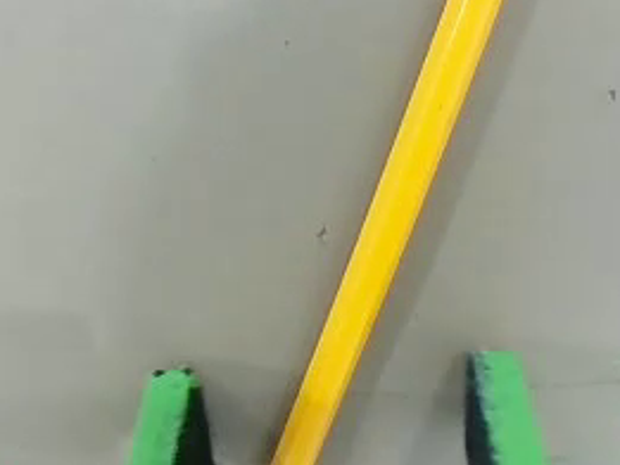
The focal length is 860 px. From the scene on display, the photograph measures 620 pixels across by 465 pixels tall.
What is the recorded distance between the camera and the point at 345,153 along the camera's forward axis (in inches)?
5.32

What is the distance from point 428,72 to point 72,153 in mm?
57

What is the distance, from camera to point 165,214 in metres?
0.139

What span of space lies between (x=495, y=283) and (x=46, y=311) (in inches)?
3.09

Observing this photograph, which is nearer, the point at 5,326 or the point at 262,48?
the point at 262,48

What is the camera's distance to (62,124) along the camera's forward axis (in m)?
0.132

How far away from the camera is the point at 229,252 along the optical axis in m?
0.142

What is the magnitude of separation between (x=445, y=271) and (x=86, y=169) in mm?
62

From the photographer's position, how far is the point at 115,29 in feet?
0.412

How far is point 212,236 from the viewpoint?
0.141m

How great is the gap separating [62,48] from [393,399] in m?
0.085

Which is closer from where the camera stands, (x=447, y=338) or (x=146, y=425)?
(x=146, y=425)

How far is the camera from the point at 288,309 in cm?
14.8

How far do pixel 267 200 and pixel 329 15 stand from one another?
0.032 meters

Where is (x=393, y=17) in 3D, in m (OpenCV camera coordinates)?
(0.012, -0.032, 0.126)

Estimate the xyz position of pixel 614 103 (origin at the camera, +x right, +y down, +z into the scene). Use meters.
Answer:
(0.049, -0.021, 0.132)

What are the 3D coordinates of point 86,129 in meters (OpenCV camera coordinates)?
(-0.035, -0.016, 0.132)

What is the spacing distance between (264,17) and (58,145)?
1.53 inches

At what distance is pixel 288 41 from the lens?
12.7 centimetres

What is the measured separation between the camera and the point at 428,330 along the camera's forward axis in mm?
150

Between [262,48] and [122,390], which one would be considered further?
[122,390]
